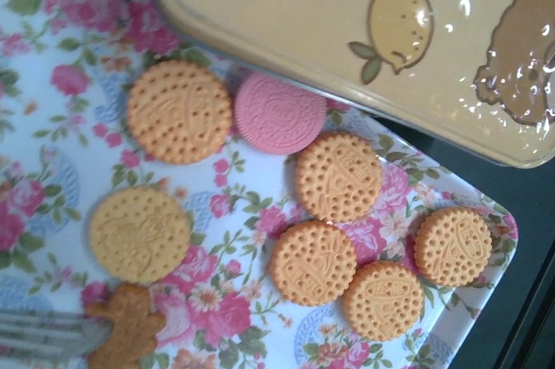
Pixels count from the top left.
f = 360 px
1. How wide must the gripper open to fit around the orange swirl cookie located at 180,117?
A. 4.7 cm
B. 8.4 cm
A. 4.7 cm
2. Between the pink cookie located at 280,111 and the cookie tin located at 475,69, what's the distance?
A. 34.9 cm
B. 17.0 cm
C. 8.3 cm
C. 8.3 cm
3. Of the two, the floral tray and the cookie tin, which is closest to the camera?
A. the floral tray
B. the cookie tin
B. the cookie tin
